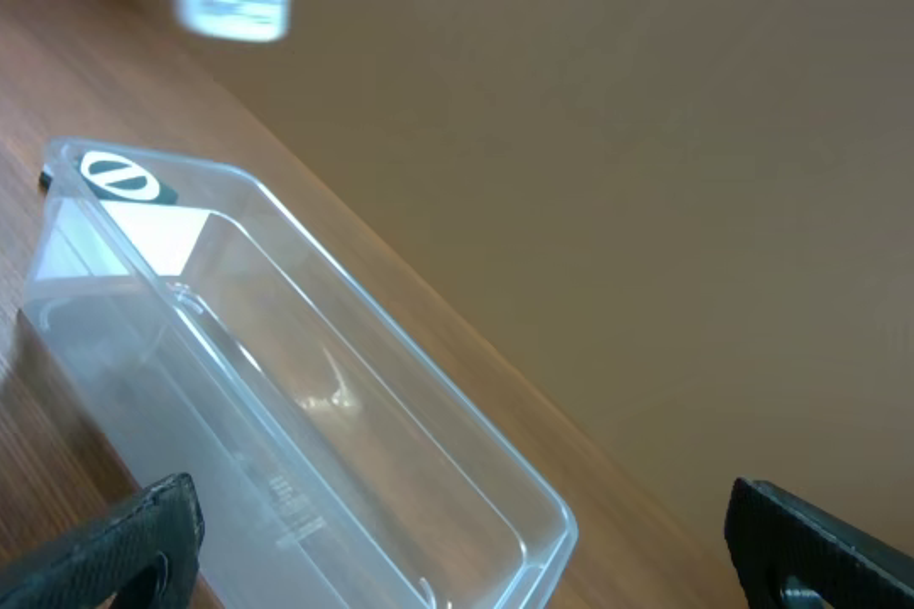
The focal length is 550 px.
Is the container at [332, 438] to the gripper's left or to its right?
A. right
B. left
B
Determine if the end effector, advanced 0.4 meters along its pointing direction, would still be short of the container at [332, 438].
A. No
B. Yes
A
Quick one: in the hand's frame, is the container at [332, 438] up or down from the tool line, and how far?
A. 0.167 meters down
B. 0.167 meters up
A
